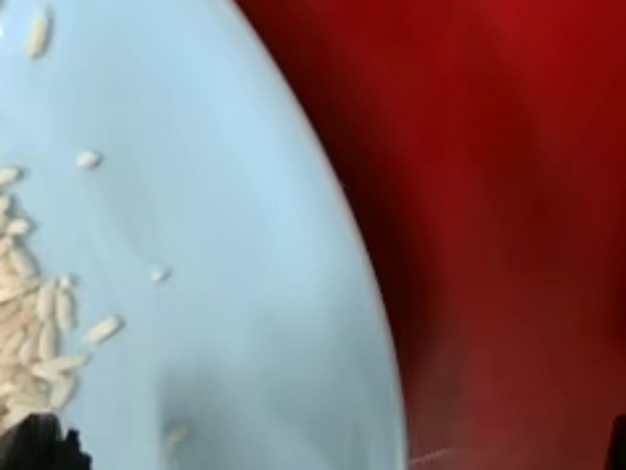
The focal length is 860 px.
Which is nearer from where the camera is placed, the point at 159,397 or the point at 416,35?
the point at 416,35

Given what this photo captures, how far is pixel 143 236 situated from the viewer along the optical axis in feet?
0.36

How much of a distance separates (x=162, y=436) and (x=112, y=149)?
1.71 inches

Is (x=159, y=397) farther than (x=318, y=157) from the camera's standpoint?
Yes

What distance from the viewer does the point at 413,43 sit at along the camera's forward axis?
3.71 inches

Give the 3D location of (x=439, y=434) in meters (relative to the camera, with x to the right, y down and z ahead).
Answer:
(0.017, 0.026, 0.117)

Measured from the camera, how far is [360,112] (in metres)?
0.10

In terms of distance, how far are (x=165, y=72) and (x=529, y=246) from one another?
0.156 feet

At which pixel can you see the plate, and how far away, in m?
(209, 233), 0.106 m

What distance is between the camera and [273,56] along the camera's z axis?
0.10m

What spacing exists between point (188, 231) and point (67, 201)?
0.052 ft

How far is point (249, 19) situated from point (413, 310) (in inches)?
1.63

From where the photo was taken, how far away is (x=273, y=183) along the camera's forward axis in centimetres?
10.1

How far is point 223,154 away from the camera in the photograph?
3.95 inches

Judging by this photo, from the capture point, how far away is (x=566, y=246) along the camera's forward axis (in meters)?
0.10

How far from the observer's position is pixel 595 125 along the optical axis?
94 millimetres

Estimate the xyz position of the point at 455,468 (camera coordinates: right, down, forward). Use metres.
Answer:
(0.020, 0.032, 0.119)
